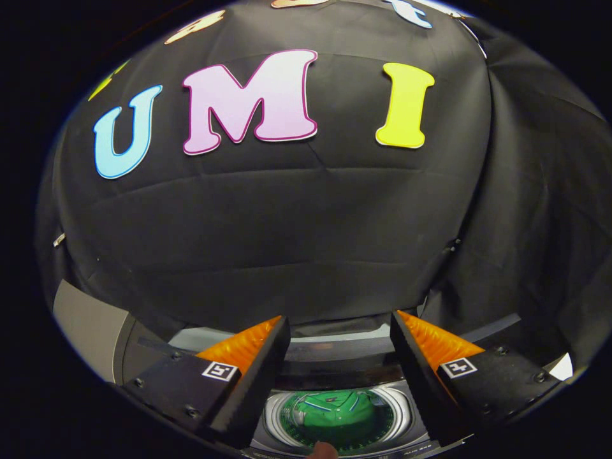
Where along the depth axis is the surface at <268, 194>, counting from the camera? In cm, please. That's 56 cm.
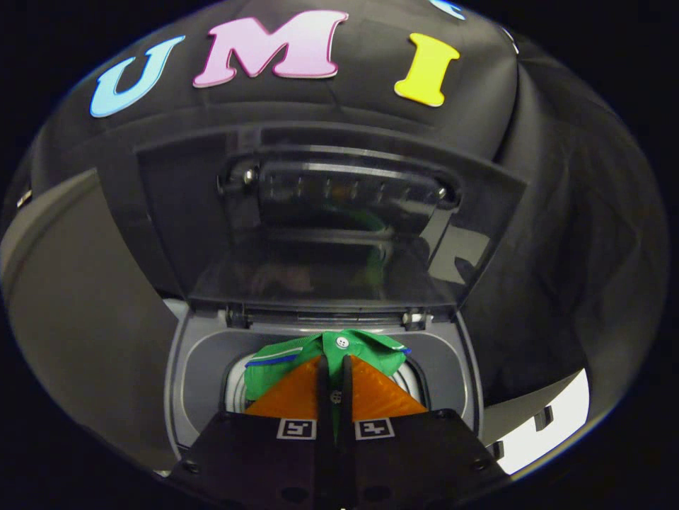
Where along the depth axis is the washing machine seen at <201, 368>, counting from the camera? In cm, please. That's 23 cm.
